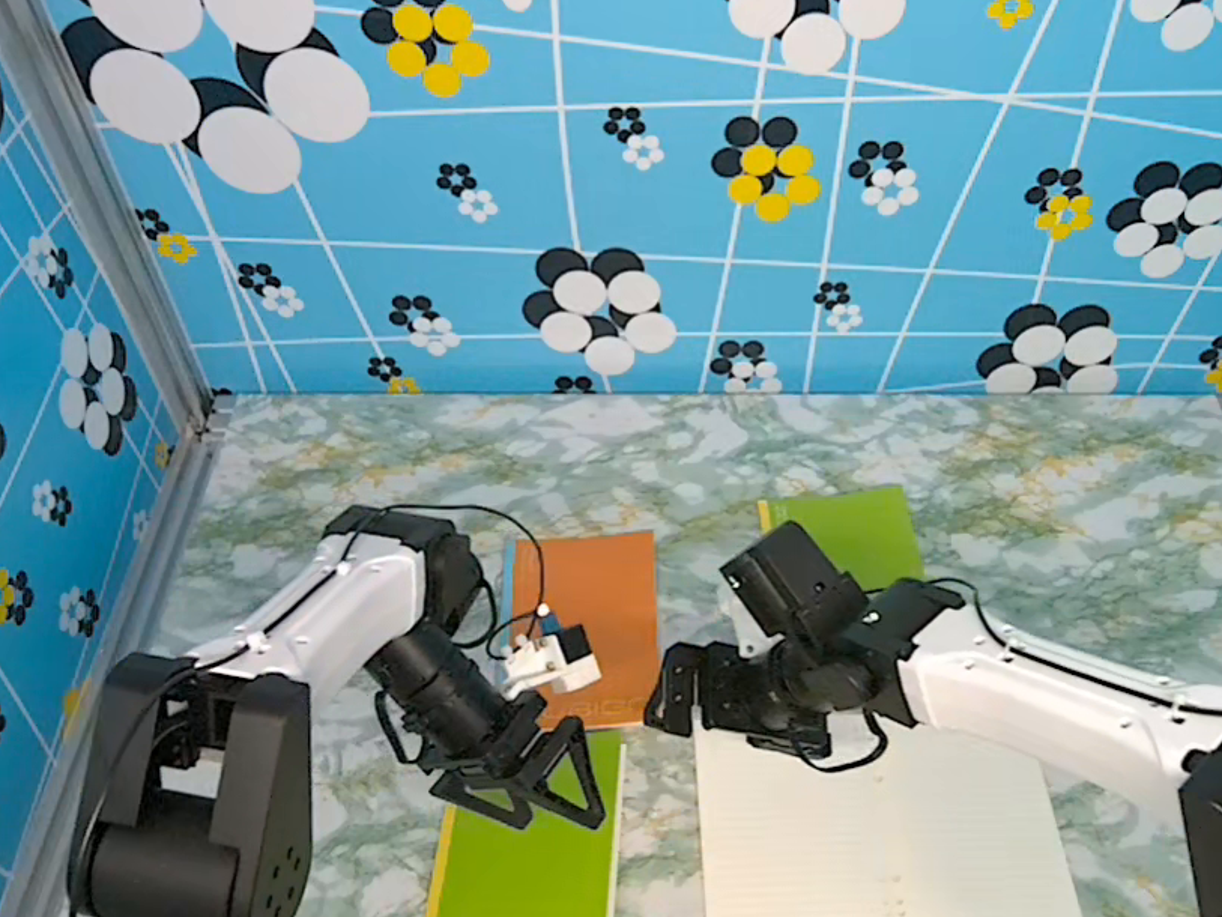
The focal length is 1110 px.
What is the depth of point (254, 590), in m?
1.081
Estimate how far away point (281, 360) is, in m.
1.237
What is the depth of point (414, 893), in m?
0.888
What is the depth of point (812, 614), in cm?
71.1
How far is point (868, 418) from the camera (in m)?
1.221
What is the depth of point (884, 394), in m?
1.254
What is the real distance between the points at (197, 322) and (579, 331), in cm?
40.7
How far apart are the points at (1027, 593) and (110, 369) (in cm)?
93.2
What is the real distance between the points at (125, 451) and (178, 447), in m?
0.111
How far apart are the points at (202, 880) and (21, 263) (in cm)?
68.9
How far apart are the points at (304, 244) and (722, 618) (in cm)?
55.0
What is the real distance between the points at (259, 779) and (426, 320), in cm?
77.6
